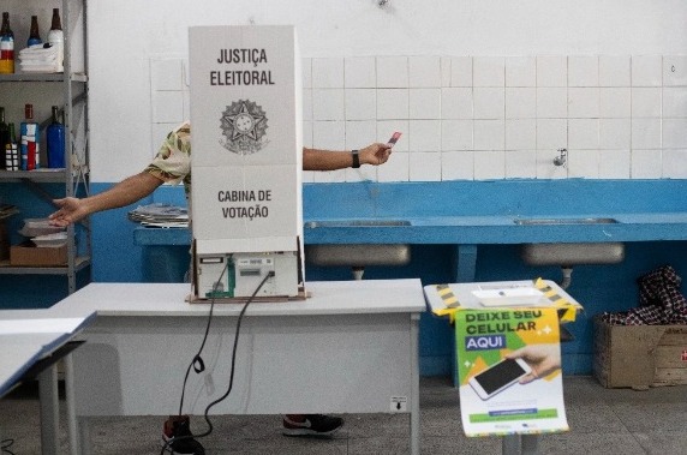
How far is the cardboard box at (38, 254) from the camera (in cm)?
517.2
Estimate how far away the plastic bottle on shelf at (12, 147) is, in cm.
516.8
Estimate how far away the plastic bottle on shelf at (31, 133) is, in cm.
518.4
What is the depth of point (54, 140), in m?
5.215
